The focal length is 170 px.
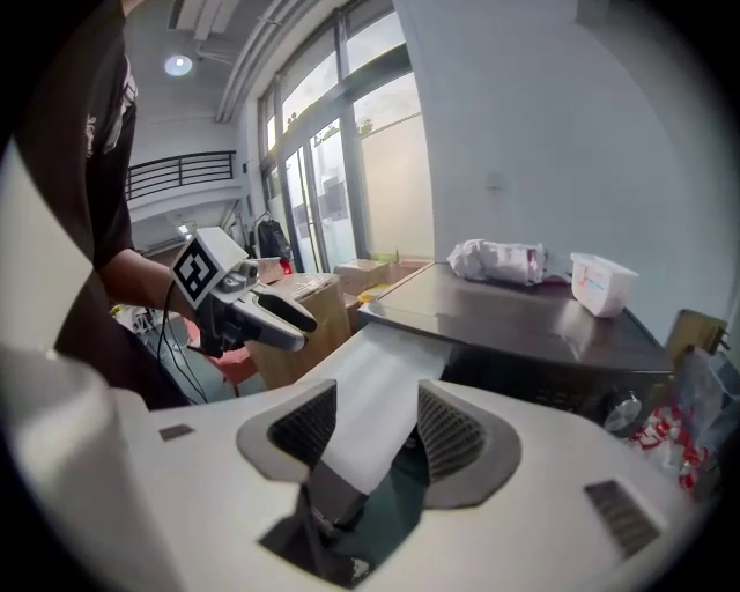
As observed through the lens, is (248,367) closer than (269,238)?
Yes

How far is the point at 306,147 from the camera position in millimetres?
1853

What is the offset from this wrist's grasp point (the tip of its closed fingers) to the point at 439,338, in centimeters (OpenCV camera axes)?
(10.2, 1.3, 14.3)

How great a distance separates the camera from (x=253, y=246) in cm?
256.8

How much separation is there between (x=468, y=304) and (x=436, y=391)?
289 millimetres

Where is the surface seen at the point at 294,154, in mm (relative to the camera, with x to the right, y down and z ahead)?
(-1250, -2125, 2072)

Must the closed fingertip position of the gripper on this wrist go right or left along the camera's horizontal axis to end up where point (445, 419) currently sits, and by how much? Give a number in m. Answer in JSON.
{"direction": "right", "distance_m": 0.039}

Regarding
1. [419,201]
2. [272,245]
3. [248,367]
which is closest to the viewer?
[248,367]

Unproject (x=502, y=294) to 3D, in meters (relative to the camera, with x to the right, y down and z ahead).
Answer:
(0.283, -0.001, 0.345)

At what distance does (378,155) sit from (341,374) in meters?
1.843

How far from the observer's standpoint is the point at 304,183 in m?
2.119

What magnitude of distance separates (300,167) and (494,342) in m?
2.949

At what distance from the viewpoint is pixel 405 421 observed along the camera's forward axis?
6.98 inches

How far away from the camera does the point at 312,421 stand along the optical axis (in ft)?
0.230

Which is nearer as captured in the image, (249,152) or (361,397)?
(361,397)

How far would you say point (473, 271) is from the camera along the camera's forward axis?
1.464 feet

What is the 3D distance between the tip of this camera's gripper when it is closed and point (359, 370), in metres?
0.167

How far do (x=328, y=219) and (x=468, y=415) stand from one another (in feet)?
7.770

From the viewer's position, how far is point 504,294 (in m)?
0.343

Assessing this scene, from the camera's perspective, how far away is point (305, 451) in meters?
0.062

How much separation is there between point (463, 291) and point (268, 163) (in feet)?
13.433

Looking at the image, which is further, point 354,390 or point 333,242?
point 333,242

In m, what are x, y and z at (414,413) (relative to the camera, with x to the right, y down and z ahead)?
(0.046, 0.144, 0.186)

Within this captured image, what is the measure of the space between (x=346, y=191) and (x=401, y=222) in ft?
2.590

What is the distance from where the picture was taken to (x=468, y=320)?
0.270m

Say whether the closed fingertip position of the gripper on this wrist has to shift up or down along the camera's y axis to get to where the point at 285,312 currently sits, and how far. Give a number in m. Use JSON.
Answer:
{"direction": "up", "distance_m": 0.024}

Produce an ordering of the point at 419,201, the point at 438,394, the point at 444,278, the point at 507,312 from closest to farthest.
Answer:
the point at 438,394
the point at 507,312
the point at 444,278
the point at 419,201
